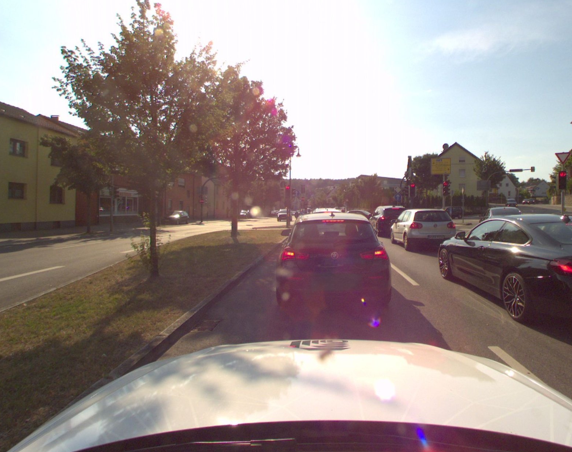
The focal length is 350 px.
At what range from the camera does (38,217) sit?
1023 inches

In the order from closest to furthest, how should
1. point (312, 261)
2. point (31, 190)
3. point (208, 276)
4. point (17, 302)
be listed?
1. point (312, 261)
2. point (17, 302)
3. point (208, 276)
4. point (31, 190)

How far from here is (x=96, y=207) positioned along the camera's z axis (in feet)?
107

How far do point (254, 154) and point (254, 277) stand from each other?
26.8 feet

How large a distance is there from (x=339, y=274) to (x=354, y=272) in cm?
21

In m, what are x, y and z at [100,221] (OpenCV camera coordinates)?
(-16.41, -0.43, 33.26)

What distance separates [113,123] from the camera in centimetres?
642

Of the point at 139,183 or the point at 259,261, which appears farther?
the point at 139,183

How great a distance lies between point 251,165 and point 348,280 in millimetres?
11564

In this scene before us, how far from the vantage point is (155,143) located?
7.20m

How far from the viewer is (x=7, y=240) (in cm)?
1951

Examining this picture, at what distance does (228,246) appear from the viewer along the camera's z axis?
13725 millimetres

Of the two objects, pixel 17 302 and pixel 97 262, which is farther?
pixel 97 262

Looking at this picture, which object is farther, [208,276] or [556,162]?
[556,162]

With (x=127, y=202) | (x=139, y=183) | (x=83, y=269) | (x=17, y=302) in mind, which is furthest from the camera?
(x=127, y=202)

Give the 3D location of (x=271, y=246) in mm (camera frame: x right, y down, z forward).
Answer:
(-467, 737, 13248)

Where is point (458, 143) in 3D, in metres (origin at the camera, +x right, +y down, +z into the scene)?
(33.42, -15.65, 64.97)

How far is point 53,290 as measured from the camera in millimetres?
6648

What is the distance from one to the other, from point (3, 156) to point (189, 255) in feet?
62.9

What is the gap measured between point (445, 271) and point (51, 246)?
16.5 meters

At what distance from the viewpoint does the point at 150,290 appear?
6380 millimetres

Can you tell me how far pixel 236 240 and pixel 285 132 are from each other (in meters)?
5.81

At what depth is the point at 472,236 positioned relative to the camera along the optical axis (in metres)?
6.30
